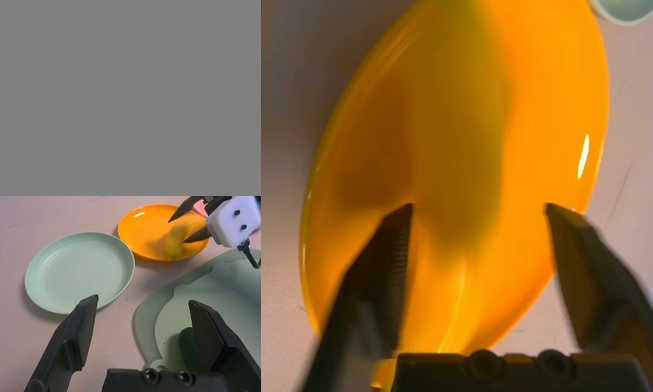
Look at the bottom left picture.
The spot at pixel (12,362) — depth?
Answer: 24.3 centimeters.
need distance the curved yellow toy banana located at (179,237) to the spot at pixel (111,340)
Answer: 23.3 centimeters.
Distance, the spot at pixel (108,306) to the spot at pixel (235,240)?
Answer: 20.6 centimeters.
